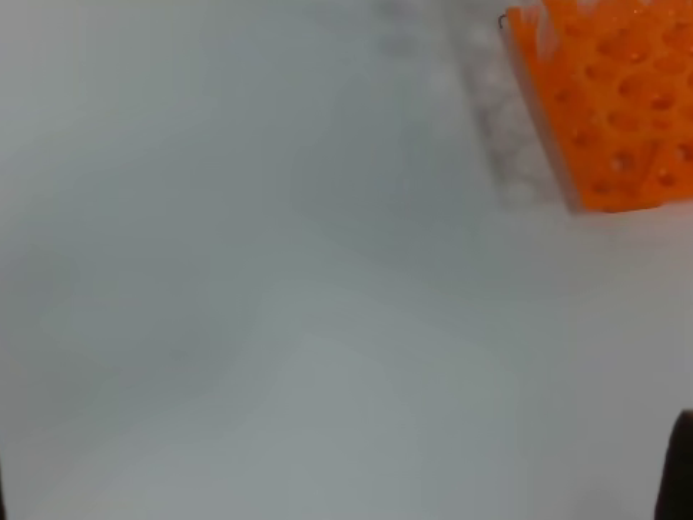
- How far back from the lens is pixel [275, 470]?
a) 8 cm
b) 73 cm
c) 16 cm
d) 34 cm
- d) 34 cm
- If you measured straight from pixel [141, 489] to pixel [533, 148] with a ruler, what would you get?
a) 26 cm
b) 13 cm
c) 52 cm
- a) 26 cm
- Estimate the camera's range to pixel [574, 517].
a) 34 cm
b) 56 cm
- a) 34 cm
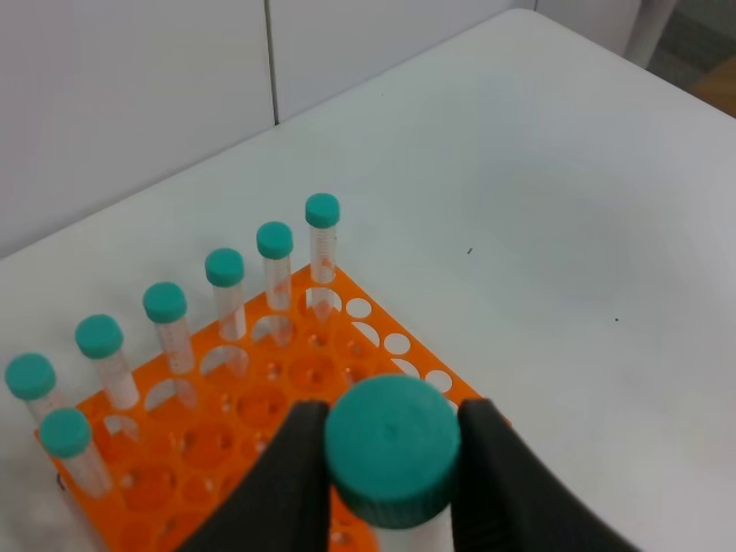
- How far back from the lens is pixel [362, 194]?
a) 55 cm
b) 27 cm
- a) 55 cm
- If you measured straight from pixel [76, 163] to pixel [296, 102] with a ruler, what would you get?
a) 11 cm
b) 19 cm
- b) 19 cm
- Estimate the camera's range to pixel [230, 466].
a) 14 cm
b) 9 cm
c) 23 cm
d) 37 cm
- d) 37 cm
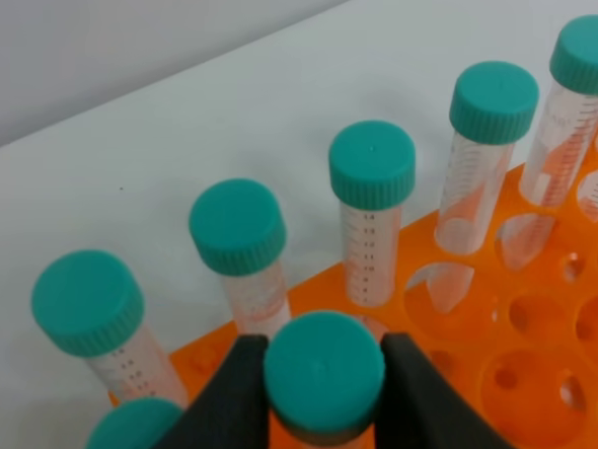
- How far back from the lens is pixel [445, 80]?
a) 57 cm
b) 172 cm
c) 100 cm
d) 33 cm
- d) 33 cm
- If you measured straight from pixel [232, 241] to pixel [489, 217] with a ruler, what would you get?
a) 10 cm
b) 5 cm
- a) 10 cm
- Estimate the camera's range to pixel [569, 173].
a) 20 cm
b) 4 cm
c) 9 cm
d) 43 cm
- a) 20 cm
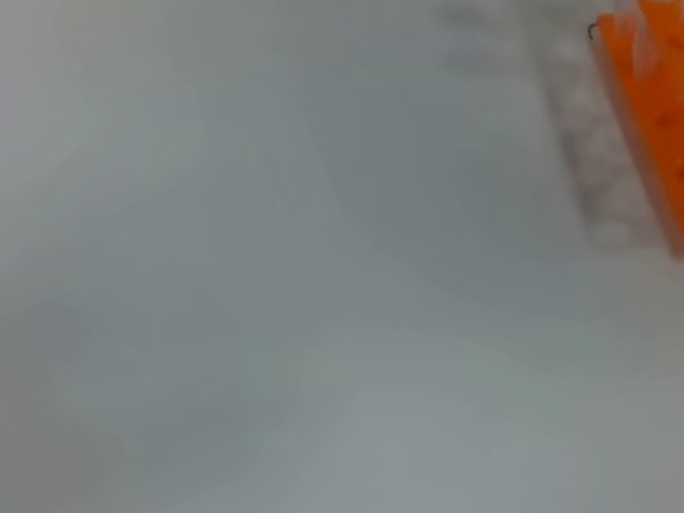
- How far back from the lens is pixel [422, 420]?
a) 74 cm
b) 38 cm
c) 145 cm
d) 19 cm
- b) 38 cm
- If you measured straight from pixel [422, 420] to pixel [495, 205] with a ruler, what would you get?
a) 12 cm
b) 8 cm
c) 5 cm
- a) 12 cm
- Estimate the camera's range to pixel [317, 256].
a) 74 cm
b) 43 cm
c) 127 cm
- b) 43 cm
